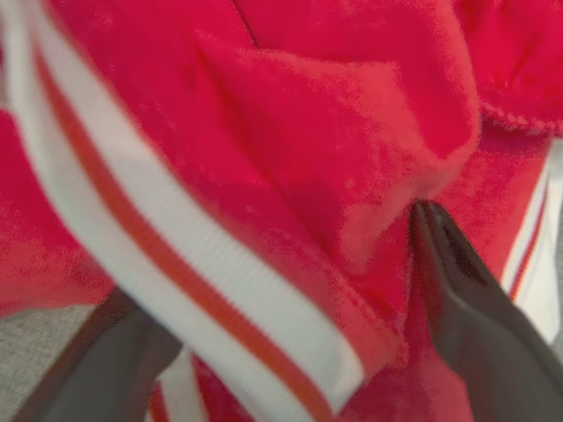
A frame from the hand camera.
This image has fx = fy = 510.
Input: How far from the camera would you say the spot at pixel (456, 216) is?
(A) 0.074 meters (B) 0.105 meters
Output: B
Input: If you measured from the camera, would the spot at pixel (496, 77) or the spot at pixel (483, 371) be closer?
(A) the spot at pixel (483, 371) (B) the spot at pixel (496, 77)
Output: A
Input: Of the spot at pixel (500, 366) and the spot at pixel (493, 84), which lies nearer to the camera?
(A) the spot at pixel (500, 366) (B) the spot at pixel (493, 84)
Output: A
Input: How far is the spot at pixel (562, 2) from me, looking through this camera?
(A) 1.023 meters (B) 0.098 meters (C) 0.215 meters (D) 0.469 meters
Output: B
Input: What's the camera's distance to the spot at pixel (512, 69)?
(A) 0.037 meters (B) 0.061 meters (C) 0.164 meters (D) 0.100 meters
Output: D
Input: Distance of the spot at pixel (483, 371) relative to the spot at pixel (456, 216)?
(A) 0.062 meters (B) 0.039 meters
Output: B
